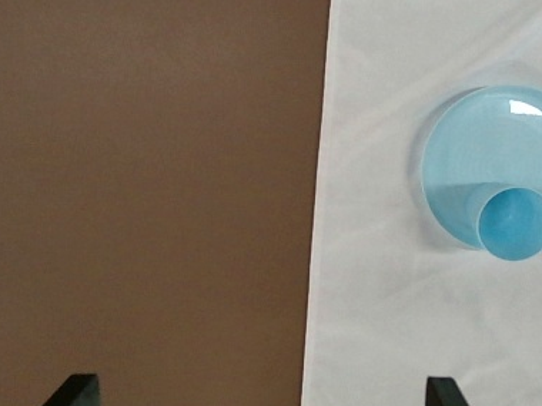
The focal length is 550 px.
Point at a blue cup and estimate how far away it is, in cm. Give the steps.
Position in the image: (517, 222)
Edges: (510, 187), (510, 258)
Span in pixels = 258 − 187 = 71 px
True span ≈ 7.8 cm
Depth = focal length × true span / span in pixels = 550 × 7.8 / 71 = 60.4 cm
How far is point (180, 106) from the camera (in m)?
0.623
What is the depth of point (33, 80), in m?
0.623
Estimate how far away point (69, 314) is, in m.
0.667
